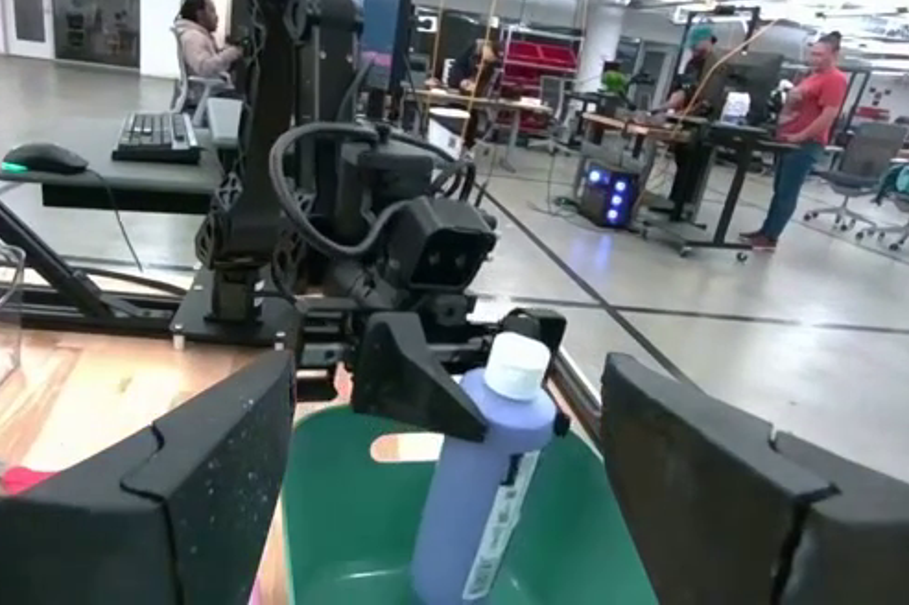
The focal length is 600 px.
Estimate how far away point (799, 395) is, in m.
2.577
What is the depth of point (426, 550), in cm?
33.0
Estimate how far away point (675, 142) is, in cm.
443.5
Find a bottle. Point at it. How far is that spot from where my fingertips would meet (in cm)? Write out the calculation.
Where the fingertips would meet: at (443, 375), depth ~ 10.9 cm
Bottle: at (482, 478), depth ~ 29.6 cm
Ahead = object depth - fingertip depth = 29.6 - 10.9 = 18.7 cm
Right of the fingertips ~ 3.7 cm
Down from the fingertips ~ 8.3 cm
Total distance = sqrt(ahead**2 + right**2 + down**2) = sqrt(18.7**2 + 3.7**2 + 8.3**2) = 20.8 cm
